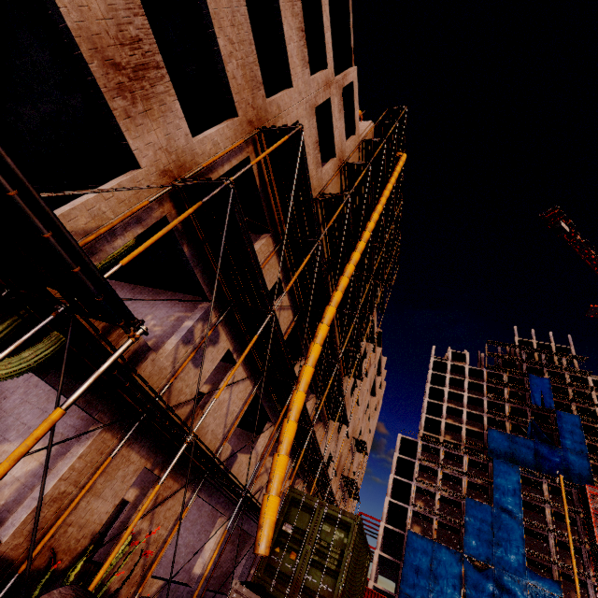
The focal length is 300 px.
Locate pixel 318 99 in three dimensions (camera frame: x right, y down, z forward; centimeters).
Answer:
(87, -907, 1360)

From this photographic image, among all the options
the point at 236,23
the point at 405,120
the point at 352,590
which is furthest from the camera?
the point at 405,120

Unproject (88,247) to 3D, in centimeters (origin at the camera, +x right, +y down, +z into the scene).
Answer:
(-404, -100, 574)

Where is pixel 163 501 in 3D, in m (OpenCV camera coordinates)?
(-3.77, 5.61, 8.30)

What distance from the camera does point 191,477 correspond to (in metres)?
9.50

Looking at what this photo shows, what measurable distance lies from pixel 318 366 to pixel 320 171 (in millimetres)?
10992

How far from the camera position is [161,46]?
9.00m

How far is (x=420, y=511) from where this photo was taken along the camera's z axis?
51.7 metres

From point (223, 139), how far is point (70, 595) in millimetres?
9329

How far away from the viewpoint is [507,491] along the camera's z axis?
49.9 m

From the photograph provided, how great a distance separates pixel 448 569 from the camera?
44438mm

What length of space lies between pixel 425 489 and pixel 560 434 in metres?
29.4

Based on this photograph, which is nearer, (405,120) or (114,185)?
(114,185)

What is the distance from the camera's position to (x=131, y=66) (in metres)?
5.96

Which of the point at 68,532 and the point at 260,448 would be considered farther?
the point at 260,448

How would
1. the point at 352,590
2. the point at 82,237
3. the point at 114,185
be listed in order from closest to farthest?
the point at 82,237, the point at 114,185, the point at 352,590

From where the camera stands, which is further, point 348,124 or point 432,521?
point 432,521

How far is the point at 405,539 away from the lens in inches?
1934

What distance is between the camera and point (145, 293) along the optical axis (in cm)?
1083

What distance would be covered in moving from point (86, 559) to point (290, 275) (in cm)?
1081

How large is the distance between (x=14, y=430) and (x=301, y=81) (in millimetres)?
14694

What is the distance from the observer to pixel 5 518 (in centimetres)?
589

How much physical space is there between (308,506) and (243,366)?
5.08m
